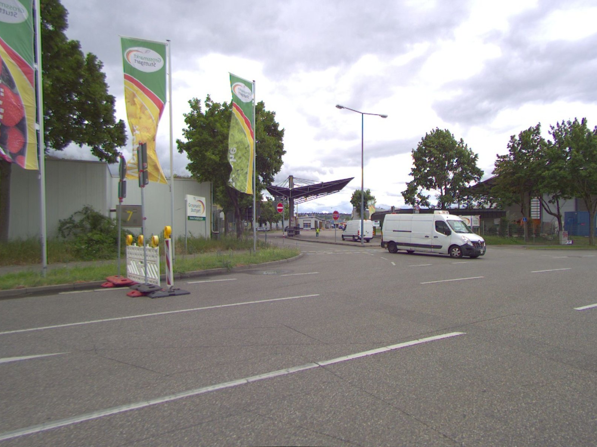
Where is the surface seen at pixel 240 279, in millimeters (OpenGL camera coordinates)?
(-1627, -1506, -10251)

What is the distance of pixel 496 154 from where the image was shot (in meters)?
42.6

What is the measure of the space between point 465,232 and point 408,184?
86.7ft

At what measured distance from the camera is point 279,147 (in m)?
24.9

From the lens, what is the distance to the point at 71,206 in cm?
1708

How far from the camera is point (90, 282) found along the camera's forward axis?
973 centimetres

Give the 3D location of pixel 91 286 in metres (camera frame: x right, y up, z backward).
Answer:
(-5.21, -1.52, -9.14)

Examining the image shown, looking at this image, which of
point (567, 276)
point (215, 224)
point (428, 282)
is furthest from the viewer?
point (215, 224)

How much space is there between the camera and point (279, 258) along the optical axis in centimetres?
1580

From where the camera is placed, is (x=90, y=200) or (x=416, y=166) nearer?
(x=90, y=200)

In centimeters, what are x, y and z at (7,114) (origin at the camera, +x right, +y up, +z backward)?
(-777, 281, -967)

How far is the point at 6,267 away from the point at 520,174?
48499 mm

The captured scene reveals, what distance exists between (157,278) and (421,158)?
139 ft

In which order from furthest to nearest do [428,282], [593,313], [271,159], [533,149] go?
[533,149] → [271,159] → [428,282] → [593,313]

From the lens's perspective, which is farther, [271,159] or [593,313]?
[271,159]

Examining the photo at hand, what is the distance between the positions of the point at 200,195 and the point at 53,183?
7144 mm

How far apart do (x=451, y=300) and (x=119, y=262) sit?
10.4m

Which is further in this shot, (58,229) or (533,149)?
(533,149)

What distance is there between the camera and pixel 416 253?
2007 centimetres

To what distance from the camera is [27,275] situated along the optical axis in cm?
946

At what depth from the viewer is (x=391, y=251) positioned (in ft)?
70.4

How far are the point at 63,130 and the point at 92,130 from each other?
247 centimetres

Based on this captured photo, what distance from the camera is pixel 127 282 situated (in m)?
8.63
